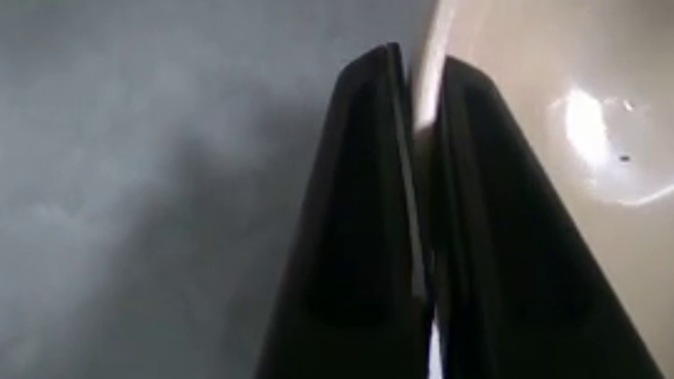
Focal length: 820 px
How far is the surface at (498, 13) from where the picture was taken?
5 inches.
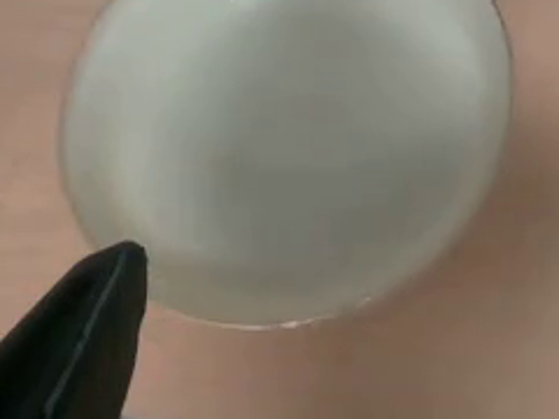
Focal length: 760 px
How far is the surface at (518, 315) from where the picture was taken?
9 inches.
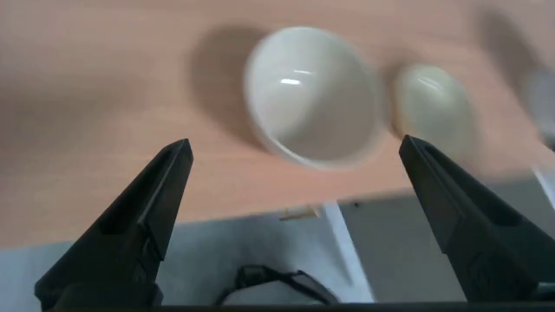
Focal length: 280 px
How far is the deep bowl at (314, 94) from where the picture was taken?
12 inches.
